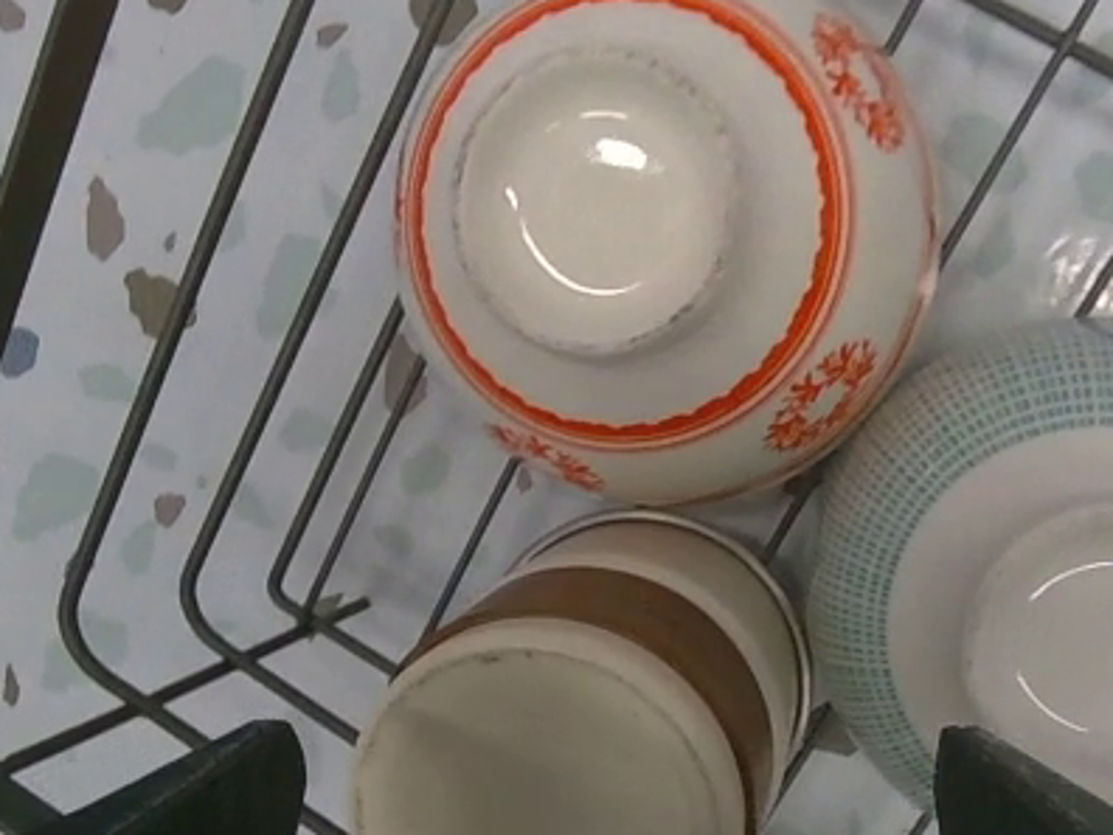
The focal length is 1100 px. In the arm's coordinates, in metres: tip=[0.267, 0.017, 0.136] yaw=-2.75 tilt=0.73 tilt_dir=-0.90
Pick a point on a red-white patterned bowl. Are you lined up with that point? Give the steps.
Red-white patterned bowl: pixel (667, 209)
Spot straight below the gripper: (647, 713)
Error right in the picture ≈ -0.002 m
Error up in the picture ≈ 0.077 m
Picture right, in the arm's axes = (cos(yaw), sin(yaw)) = (cos(-2.75), sin(-2.75)) = (-0.924, -0.382)
Picture up, in the arm's axes = (-sin(yaw), cos(yaw)) = (0.382, -0.924)
Move = error right × picture right + error up × picture up = -0.002 × (-0.924, -0.382) + 0.077 × (0.382, -0.924) = (0.031, -0.070) m
Target = tip + move = (0.267, 0.017) + (0.031, -0.070) = (0.298, -0.053) m
Length of the move = √(0.031² + (-0.070)²) = 0.077 m
Lined up (within 0.02 m)? 0.077 ≥ 0.02, so no
